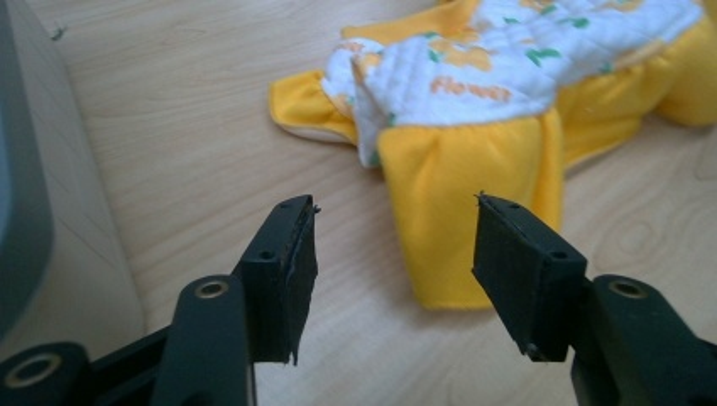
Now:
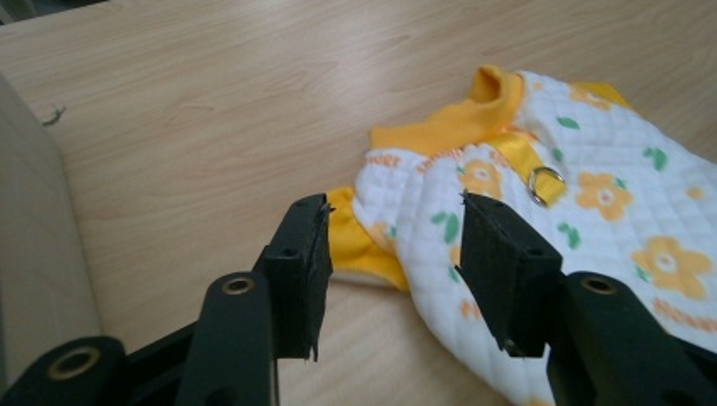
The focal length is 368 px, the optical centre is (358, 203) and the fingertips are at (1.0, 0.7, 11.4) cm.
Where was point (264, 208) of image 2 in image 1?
[252, 111]
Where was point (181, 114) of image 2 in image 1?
[176, 35]
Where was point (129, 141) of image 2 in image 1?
[127, 56]
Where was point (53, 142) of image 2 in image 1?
[60, 55]
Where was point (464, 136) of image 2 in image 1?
[421, 31]
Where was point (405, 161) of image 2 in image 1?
[368, 47]
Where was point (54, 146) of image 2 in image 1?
[61, 58]
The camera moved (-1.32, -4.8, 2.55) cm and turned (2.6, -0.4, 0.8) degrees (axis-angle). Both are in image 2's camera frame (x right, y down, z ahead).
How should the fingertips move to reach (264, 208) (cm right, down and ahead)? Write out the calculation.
In image 1: (252, 111)
Lens distortion: small
With the camera's turn undone = (252, 111) rotated by (-2.6, 0.4, -0.8) degrees = (255, 130)
Disparity in y = 130 - 208 = -78 px
Pixels from centre = 130 - 203 = -73 px
Depth = (focal length * move down - pixels from centre * move ahead) / disparity = (368 * (-4.8) - (-73) * 2.55) / (-78) = (-1766.4 - (-186.15)) / (-78) = -1580.25 / (-78) = 20.3 cm
Right of the camera = (x - centre x) * depth / focal length = (264 - 358) * 20.3 / 368 = -5.2 cm
Down from the camera = (y - centre y) * depth / focal length = (208 - 203) * 20.3 / 368 = 0.3 cm
Offset = (right, down, depth) - fingertips = (-5.2, 0.3, 20.3) - (1.0, 0.7, 11.4) = (-6.2, -0.4, 8.9) cm
Would closing now pinch that exact spot? no
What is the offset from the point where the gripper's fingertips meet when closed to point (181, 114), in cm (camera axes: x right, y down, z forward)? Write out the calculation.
In image 1: (176, 35)
Lens distortion: small
With the camera's turn undone = (176, 35) rotated by (-2.6, 0.4, -0.8) degrees = (180, 58)
Disparity in y = 58 - 114 = -56 px
Pixels from centre = 58 - 203 = -145 px
Depth = (focal length * move down - pixels from centre * move ahead) / disparity = (368 * (-4.8) - (-145) * 2.55) / (-56) = (-1766.4 - (-369.75)) / (-56) = -1396.65 / (-56) = 24.9 cm
Right of the camera = (x - centre x) * depth / focal length = (181 - 358) * 24.9 / 368 = -12.0 cm
Down from the camera = (y - centre y) * depth / focal length = (114 - 203) * 24.9 / 368 = -6.0 cm
Offset = (right, down, depth) - fingertips = (-12.0, -6.0, 24.9) - (1.0, 0.7, 11.4) = (-13.0, -6.7, 13.5) cm
Would closing now pinch that exact spot? no
